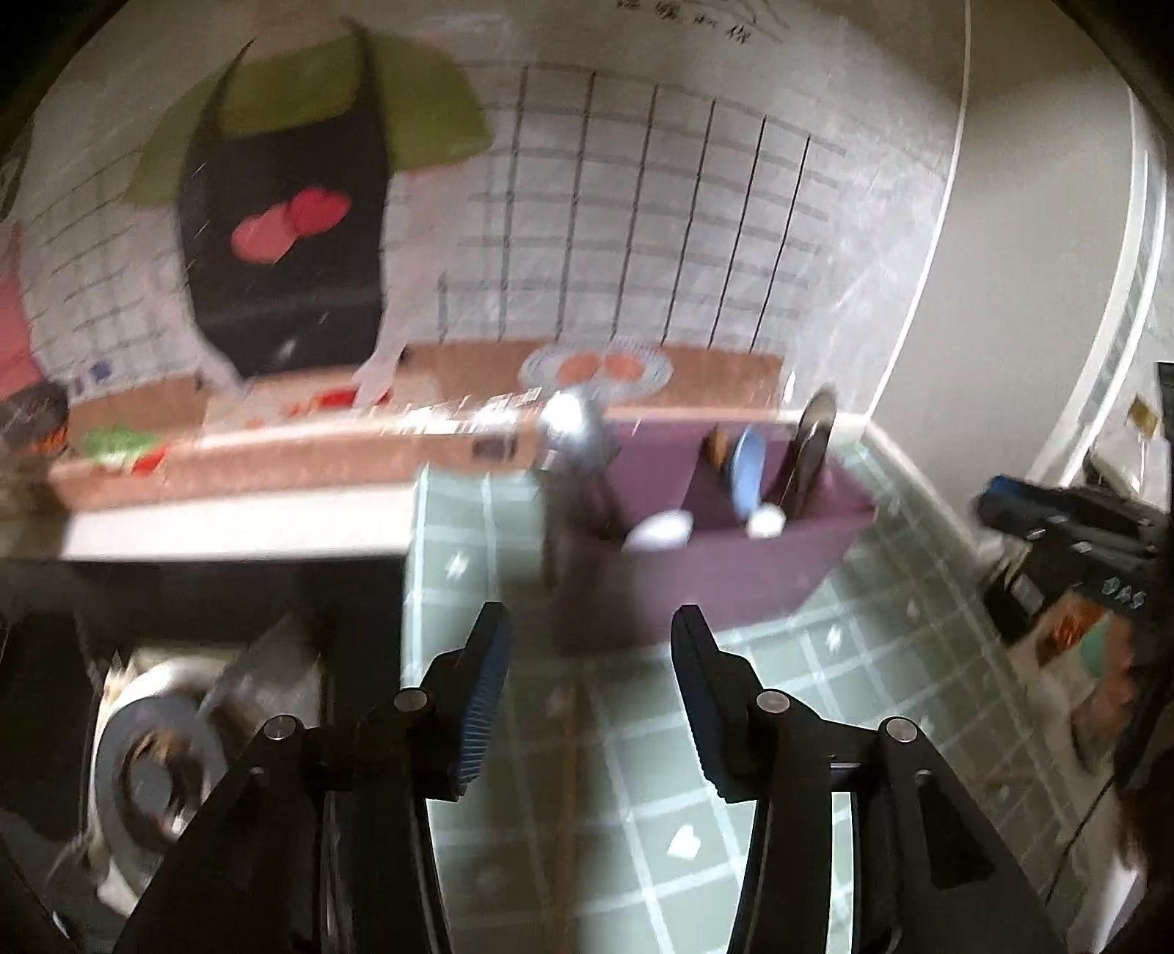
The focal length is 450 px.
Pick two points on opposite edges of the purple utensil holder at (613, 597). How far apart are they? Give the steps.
Actual span ≈ 12.7 cm
Opposite edges: (691, 423), (723, 628)
Apparent span = √((723 − 691)² + (628 − 423)²) = 207 px
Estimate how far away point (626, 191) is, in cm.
24.4
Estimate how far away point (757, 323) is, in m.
0.332
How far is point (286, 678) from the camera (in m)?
0.194
